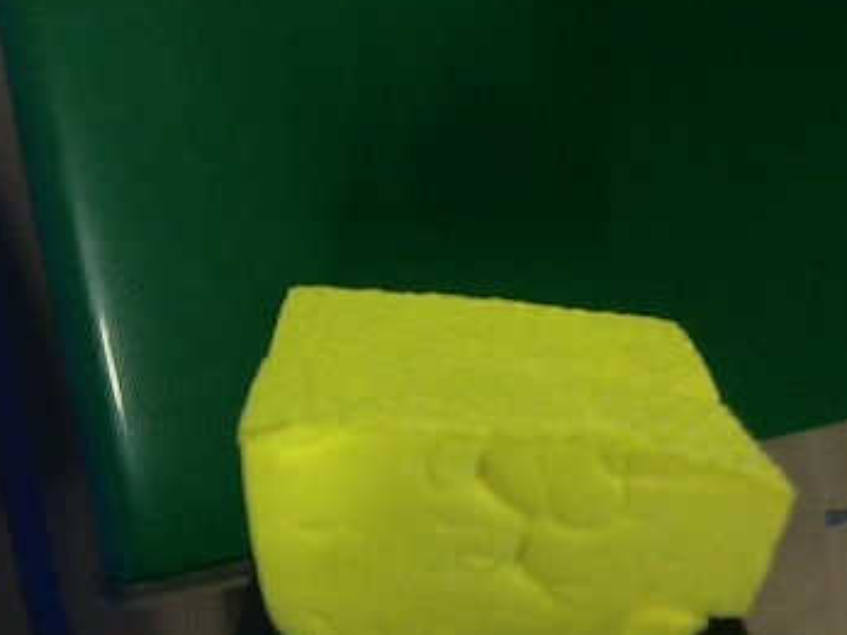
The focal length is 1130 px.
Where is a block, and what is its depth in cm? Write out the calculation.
Pixel: (502, 502)
Edge pixels: (249, 526), (784, 526)
Size in the image = 784 − 249 = 535 px
Real size ≈ 6.3 cm
Distance = focal length × real size / size in the image = 1130 × 6.3 / 535 = 13.3 cm
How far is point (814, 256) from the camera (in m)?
0.28
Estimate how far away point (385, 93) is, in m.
0.27
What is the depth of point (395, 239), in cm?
26.7
